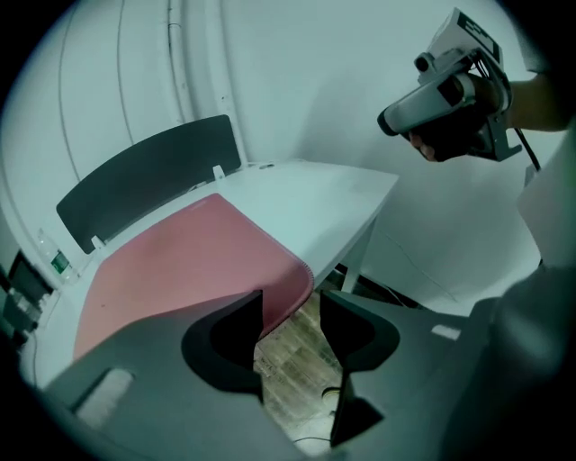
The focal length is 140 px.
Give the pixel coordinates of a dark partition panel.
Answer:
(145, 185)

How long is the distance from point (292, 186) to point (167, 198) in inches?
19.22

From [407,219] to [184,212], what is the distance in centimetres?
71.1

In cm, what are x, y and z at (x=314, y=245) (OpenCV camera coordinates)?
(3.1, 2.1, 16.7)

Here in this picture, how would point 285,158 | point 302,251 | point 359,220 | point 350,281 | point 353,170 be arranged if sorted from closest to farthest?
point 302,251 < point 359,220 < point 353,170 < point 350,281 < point 285,158

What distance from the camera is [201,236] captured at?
212mm

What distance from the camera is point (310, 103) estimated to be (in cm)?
41.8

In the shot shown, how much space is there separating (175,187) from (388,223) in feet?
2.75

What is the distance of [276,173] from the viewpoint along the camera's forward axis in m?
0.44

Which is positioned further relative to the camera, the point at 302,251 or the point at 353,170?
the point at 353,170

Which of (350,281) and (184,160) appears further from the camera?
(350,281)

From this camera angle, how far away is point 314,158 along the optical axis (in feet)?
1.79

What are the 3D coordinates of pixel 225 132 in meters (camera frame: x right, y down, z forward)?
(-0.264, -0.392, 0.457)

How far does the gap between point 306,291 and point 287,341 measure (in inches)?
31.28

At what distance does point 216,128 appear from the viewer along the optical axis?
0.43m

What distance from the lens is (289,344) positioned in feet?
2.08

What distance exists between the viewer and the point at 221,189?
1.321ft

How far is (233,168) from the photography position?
55.4 centimetres
